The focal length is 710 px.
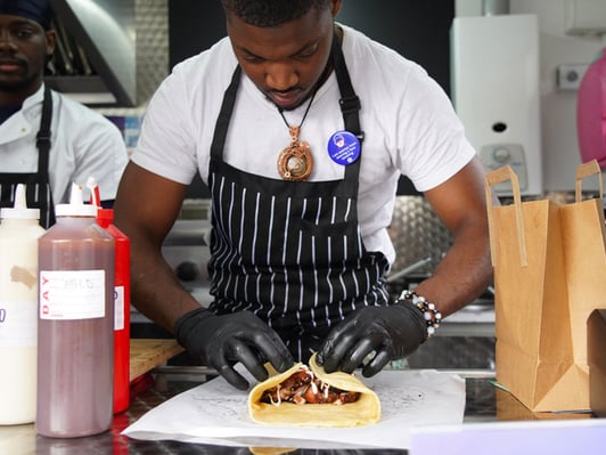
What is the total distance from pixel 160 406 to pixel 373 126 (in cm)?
84

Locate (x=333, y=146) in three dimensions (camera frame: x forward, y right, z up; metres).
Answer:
(1.66, 0.07, 0.19)

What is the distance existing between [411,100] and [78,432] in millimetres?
1072

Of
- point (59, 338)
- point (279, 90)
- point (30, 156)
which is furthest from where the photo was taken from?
point (30, 156)

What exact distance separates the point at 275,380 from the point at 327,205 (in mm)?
577

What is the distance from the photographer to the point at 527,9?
3844mm

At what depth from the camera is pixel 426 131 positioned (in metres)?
1.69

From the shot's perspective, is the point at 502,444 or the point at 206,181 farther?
the point at 206,181

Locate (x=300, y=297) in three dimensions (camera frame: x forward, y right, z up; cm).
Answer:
(167, -1, -16)

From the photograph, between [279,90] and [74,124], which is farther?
[74,124]

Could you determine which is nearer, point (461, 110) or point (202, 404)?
point (202, 404)

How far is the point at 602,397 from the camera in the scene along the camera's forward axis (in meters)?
1.06

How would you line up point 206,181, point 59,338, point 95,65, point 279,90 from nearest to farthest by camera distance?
point 59,338 → point 279,90 → point 206,181 → point 95,65

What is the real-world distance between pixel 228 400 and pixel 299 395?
129 millimetres

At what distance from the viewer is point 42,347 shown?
3.22 feet

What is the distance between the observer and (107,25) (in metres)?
3.17

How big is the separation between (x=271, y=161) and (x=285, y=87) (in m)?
0.26

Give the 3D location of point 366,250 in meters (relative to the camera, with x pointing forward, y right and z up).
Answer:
(1.74, 0.15, -0.06)

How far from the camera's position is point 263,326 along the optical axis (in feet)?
4.14

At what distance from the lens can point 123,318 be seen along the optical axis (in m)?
1.12

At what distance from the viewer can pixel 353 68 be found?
1.74 metres

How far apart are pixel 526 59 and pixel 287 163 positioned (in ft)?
7.51

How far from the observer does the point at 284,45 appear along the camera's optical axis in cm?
141
